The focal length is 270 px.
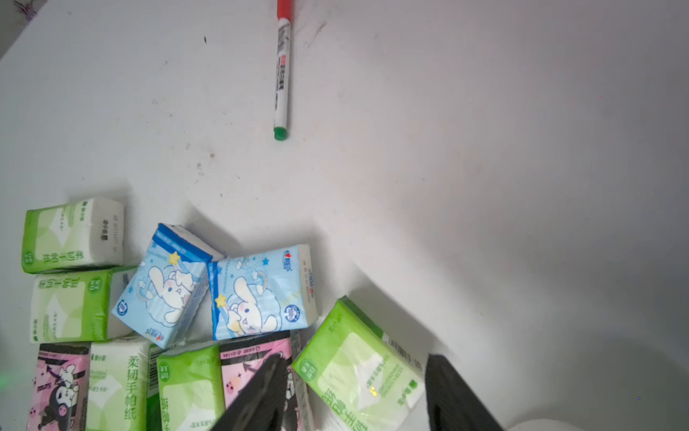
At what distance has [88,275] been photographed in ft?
0.722

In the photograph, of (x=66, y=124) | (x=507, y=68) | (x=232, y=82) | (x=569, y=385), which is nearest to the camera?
(x=569, y=385)

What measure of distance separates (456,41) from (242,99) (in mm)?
185

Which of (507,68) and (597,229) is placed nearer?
(597,229)

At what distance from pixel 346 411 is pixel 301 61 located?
0.250 metres

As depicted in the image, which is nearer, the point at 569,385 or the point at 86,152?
the point at 569,385

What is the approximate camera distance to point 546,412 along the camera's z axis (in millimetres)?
167

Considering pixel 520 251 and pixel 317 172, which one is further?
pixel 317 172

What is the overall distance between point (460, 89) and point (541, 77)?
0.187 ft

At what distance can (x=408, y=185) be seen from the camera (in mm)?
202

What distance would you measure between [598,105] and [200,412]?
13.55 inches

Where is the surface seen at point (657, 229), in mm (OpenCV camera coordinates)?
(202, 8, 168)

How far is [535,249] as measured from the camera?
180 mm

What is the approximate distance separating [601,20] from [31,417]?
517 mm

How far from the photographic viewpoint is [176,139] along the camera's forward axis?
0.819 ft

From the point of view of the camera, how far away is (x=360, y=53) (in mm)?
224

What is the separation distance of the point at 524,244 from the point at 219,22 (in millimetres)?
319

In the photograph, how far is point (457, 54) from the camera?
0.684 feet

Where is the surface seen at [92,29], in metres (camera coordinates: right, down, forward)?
(-0.273, -0.186, 0.293)

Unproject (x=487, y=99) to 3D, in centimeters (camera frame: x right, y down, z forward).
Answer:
(10.8, -8.1, 19.9)

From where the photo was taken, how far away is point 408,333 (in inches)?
7.45

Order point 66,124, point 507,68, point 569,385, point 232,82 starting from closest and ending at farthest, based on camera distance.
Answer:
point 569,385
point 507,68
point 232,82
point 66,124

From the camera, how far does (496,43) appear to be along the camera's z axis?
0.204 m
